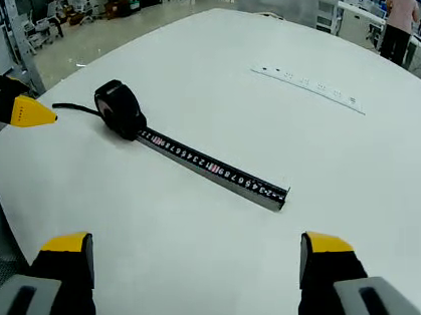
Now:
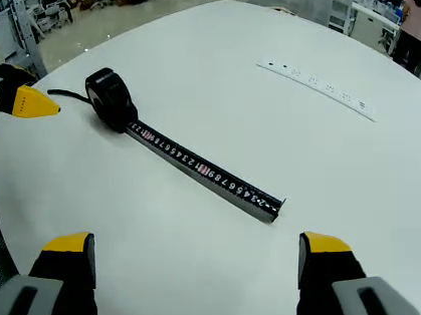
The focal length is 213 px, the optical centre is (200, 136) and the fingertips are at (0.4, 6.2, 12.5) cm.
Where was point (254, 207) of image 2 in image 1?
[262, 197]
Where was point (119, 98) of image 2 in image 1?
[128, 108]
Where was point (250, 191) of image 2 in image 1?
[258, 183]
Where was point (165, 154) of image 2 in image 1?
[176, 157]
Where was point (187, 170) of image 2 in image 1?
[198, 169]
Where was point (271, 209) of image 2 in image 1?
[277, 198]
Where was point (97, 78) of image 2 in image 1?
[108, 90]
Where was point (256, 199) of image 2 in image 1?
[264, 190]
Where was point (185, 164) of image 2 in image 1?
[196, 164]
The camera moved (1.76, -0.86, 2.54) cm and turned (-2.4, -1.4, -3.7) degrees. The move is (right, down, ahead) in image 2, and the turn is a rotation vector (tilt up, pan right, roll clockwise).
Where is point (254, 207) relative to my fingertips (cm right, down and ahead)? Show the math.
Match in image 1: (262, 197)
Lens distortion: small
Corrected for the turn = (262, 197) rotated by (2.4, 1.4, 3.7) degrees = (263, 192)
Parallax in y = 192 − 207 = -15 px
Pixels from centre = 192 − 136 = 56 px
Depth = (focal length × move down − pixels from centre × move ahead) ÷ parallax = (213 × (-0.86) − 56 × 2.54) ÷ (-15) = (-183.18 − 142.24) ÷ (-15) = -325.42 ÷ (-15) = 21.7 cm
Right of the camera ≈ 5.9 cm
Down from the camera ≈ 7.7 cm
From the fingertips = (right, down, depth) − fingertips = (5.9, 7.7, 21.7) − (0.4, 6.2, 12.5) = (5.5, 1.5, 9.2) cm
Between the fingers? no
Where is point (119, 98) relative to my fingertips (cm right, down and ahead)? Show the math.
Match in image 1: (128, 108)
Lens distortion: too large to triangulate
Depth by eye ≈ 28.2 cm
Right of the camera ≈ -11.5 cm
Down from the camera ≈ -5.3 cm
From the fingertips = (right, down, depth) − fingertips = (-11.5, -5.3, 28.2) − (0.4, 6.2, 12.5) = (-11.9, -11.5, 15.7) cm
Between the fingers? no
